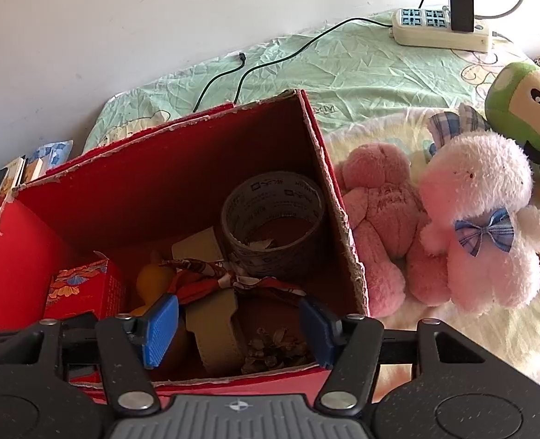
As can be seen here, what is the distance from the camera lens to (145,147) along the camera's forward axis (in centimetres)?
26.3

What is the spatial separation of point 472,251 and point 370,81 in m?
0.32

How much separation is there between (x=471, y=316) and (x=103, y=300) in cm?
30.9

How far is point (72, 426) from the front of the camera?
1.72 inches

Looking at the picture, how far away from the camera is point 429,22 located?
0.45 meters

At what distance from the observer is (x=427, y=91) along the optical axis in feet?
1.30

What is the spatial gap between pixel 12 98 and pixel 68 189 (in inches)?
21.33

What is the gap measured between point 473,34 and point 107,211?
558mm

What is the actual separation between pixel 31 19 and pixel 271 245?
630mm

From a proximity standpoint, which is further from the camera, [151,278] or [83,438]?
[151,278]

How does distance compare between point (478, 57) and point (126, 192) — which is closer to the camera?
point (126, 192)

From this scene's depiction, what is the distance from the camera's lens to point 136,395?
5.6 centimetres

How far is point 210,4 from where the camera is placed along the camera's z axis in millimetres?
524

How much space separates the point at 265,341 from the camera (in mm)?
232

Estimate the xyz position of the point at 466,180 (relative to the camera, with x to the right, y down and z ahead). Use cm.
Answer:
(11.9, -2.3, 18.3)

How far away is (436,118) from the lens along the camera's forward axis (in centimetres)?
26.1

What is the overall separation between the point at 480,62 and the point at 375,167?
33.0cm

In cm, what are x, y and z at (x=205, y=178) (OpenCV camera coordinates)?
(-5.6, -3.6, 29.8)

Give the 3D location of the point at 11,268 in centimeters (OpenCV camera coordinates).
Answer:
(-24.2, 4.7, 25.8)

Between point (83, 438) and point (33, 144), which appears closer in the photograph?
point (83, 438)

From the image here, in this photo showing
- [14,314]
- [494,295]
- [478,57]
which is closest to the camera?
[494,295]

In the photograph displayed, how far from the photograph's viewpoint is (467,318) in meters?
0.23

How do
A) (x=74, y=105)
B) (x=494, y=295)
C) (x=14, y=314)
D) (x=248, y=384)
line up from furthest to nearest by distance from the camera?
1. (x=74, y=105)
2. (x=14, y=314)
3. (x=494, y=295)
4. (x=248, y=384)
